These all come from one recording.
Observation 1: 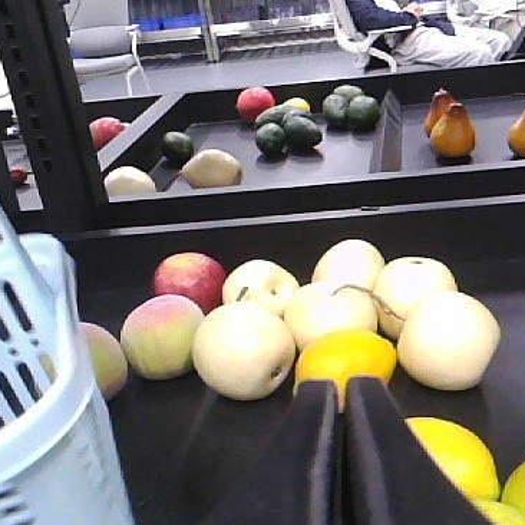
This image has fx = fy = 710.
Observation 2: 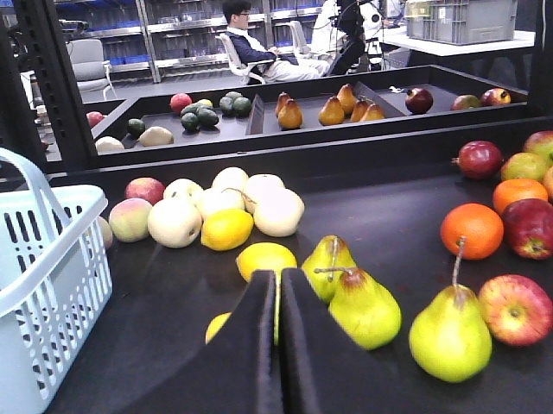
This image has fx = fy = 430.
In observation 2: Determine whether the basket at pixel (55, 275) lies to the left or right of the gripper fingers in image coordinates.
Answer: Left
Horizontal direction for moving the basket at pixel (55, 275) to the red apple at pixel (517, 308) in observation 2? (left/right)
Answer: Right
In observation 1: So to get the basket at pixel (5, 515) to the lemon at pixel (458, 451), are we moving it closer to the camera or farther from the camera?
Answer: Farther
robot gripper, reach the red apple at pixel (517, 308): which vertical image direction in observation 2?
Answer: Down
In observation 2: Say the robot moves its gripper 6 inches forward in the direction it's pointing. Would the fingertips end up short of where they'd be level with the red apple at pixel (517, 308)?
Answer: Yes
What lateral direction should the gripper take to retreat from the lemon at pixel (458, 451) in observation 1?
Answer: Left
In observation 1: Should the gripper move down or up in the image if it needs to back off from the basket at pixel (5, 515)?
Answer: Up
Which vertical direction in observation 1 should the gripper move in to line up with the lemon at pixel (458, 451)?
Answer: Down
